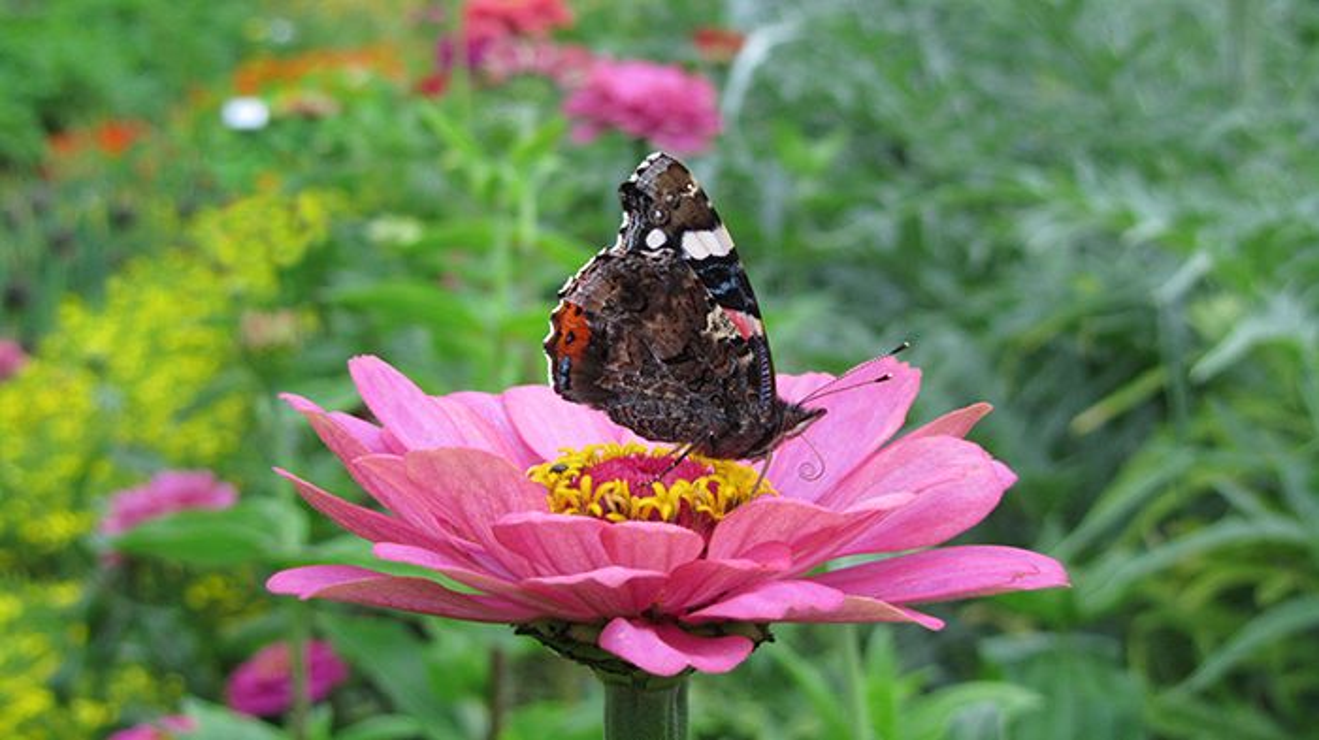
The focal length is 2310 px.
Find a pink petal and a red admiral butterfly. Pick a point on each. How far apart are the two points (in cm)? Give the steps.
Pink petal: pixel (392, 594), depth ≈ 21.6 cm
Red admiral butterfly: pixel (673, 326), depth ≈ 27.1 cm
Offset across the image ≈ 3.7 cm
Depth offset = 27.1 - 21.6 = 5.5 cm
Straight-line distance = √(offset across the image² + depth offset²) = √(3.7² + 5.5²) = 6.6 cm
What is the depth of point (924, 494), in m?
0.229
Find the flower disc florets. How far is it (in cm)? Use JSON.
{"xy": [647, 484], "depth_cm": 25.1}
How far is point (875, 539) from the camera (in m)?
0.237
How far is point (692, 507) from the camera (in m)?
0.251
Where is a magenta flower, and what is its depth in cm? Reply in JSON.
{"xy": [647, 526], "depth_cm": 21.1}
